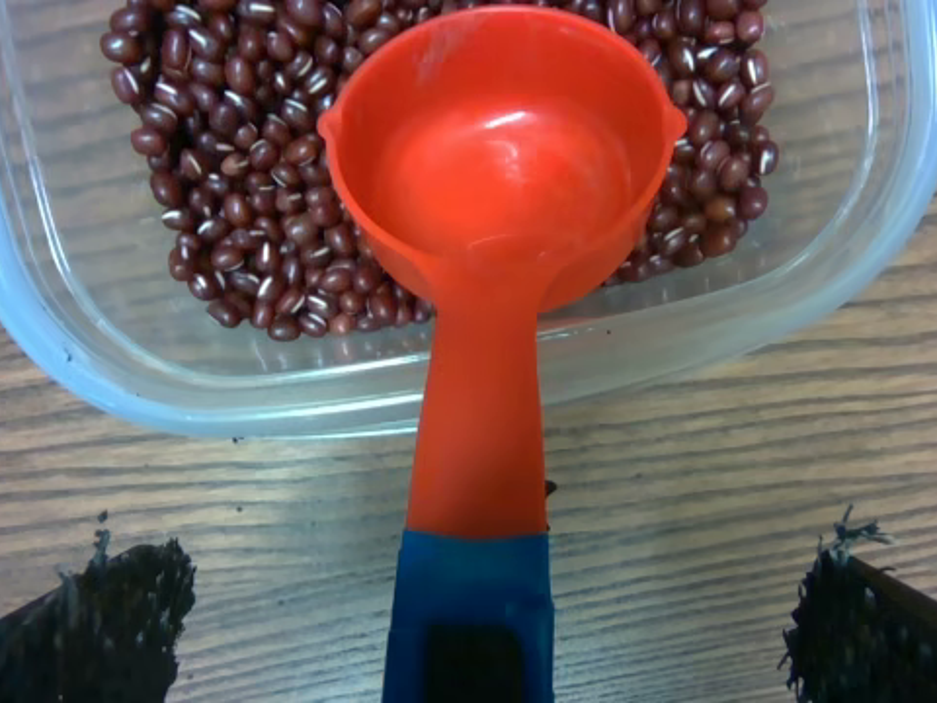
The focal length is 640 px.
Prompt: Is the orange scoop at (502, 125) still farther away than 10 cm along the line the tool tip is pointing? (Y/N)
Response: N

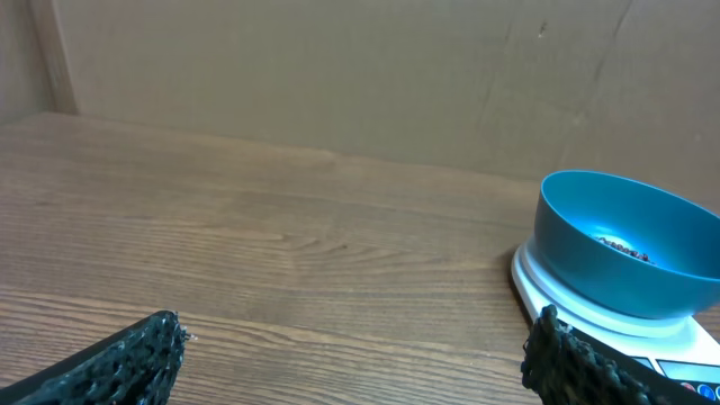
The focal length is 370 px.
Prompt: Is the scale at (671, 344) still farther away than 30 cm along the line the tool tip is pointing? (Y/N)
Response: N

